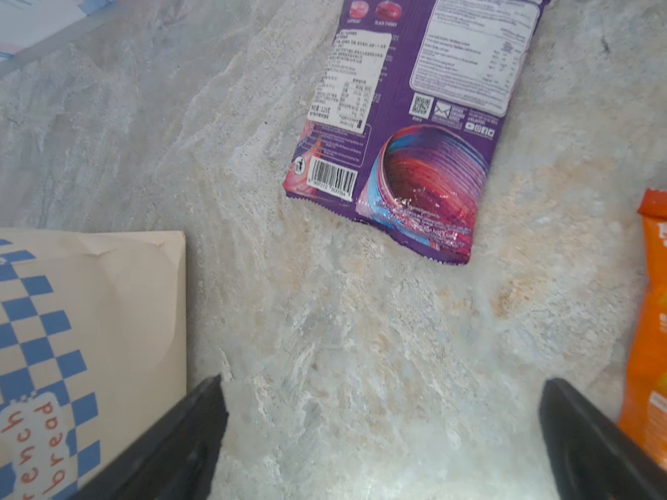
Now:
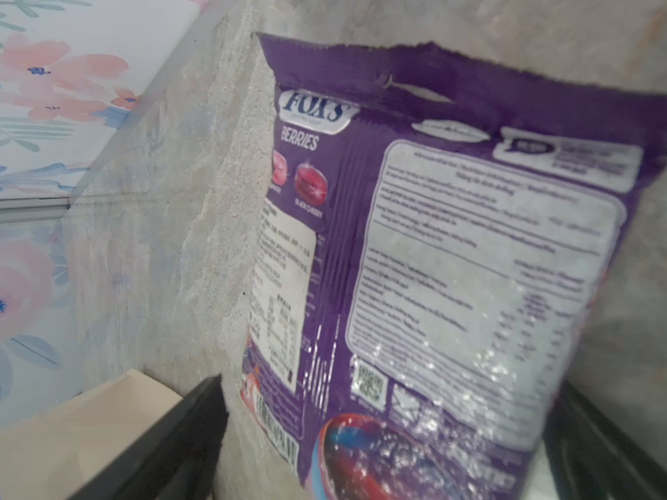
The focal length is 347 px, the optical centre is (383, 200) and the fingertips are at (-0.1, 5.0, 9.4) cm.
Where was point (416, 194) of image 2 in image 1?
[456, 7]
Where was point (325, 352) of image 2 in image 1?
[391, 97]
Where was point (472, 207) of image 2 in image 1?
[483, 10]
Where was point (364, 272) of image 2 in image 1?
[424, 47]
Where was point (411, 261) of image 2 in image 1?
[452, 36]
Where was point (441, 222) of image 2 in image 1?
[468, 18]
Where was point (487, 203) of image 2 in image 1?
[489, 8]
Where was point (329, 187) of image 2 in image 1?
[403, 10]
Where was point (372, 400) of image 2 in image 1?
[422, 114]
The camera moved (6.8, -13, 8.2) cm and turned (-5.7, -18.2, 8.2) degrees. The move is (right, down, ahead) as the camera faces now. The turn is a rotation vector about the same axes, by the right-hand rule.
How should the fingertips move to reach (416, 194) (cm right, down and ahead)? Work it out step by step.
Same point in image 1: (456, 7)
Lens distortion: small, but non-square pixels can throw off triangulation
Estimated depth ≈ 8.7 cm
Right of the camera = (x - centre x) * depth / focal length = (416 - 383) * 8.7 / 347 = 0.8 cm
Down from the camera = (y - centre y) * depth / focal length = (194 - 200) * 8.7 / 347 = -0.2 cm
From the fingertips = (right, down, depth) - fingertips = (0.8, -0.2, 8.7) - (-0.1, 5.0, 9.4) = (0.9, -5.2, -0.7) cm
Between the fingers? no
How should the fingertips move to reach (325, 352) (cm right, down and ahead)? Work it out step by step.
Same point in image 1: (391, 97)
Lens distortion: small
Without the rotation = (391, 97) rotated by (5.7, 18.2, -8.2) degrees = (489, 43)
Parallax in y = 43 - 352 = -309 px
Pixels from centre = 43 - 200 = -157 px
Depth = (focal length * move down - pixels from centre * move ahead) / parallax = (347 * (-13) - (-157) * 8.2) / (-309) = (-4511 - (-1287.4)) / (-309) = -3223.6 / (-309) = 10.4 cm
Right of the camera ≈ -1.7 cm
Down from the camera ≈ 4.3 cm
From the fingertips = (right, down, depth) - fingertips = (-1.7, 4.3, 10.4) - (-0.1, 5.0, 9.4) = (-1.6, -0.7, 1.0) cm
Between the fingers? maybe
